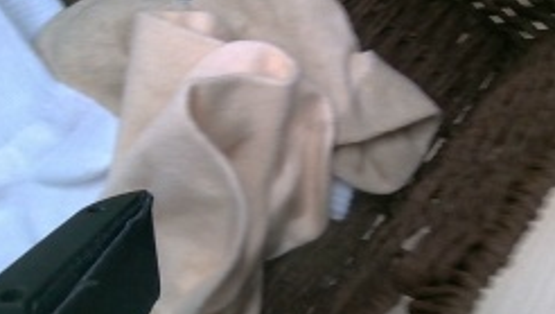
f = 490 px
**At what distance from the camera does the spot at [418, 220] appear, in inches? Tell me briefly.**
7.0 in or so.

**depth check: the spot at [71, 123] vs the spot at [95, 227], which is farther
Answer in a sentence.**
The spot at [71, 123], it's more distant.

**What's the camera depth reading for the beige sock at [238, 136], in inches? Answer in a sentence.**
The depth is 6.8 in.

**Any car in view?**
no

